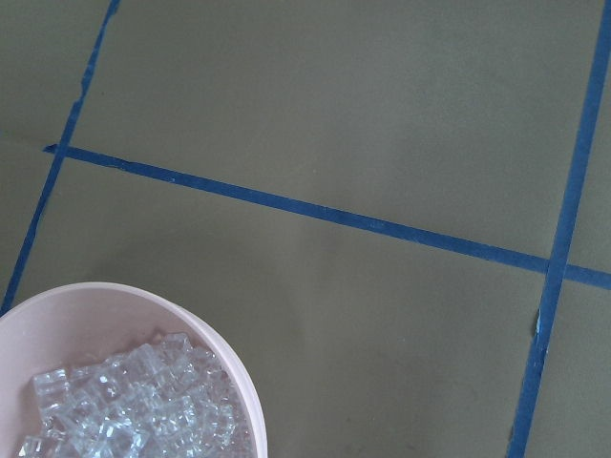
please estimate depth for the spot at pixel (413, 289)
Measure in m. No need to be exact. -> 0.31 metres
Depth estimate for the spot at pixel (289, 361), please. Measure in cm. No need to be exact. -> 32 centimetres
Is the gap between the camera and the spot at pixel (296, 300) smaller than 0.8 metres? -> yes
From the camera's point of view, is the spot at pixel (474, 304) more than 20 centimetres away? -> yes
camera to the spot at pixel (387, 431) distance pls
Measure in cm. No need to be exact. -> 30 centimetres
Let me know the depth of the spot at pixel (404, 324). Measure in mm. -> 307 millimetres
